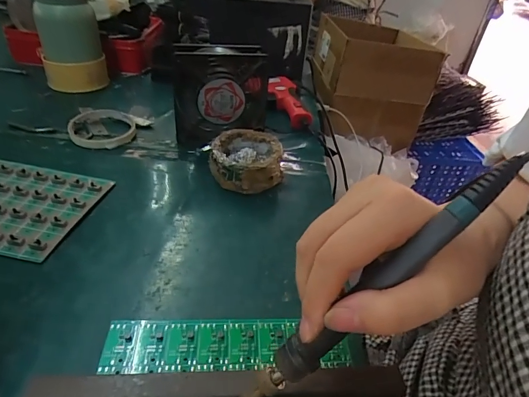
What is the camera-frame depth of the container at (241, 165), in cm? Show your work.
Edges: (208, 160), (281, 160)
True size parallel to the image plane: about 8.8 cm
Size in pixels = 281 - 208 = 73 px
Focal length: about 360 px
Depth = focal length * true size / size in pixels = 360 * 8.8 / 73 = 43.4 cm
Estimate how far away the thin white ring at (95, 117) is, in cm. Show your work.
Edges: (67, 129), (136, 129)
True size parallel to the image plane: about 9.5 cm
Size in pixels = 136 - 67 = 69 px
Depth = focal length * true size / size in pixels = 360 * 9.5 / 69 = 49.6 cm
